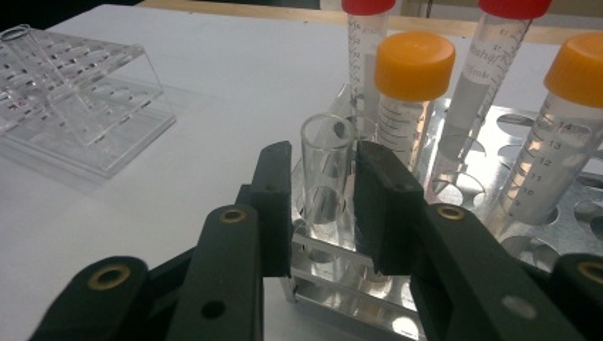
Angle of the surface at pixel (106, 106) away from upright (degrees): 75
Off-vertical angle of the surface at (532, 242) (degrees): 85
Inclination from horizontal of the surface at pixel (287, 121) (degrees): 0
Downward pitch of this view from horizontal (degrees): 46
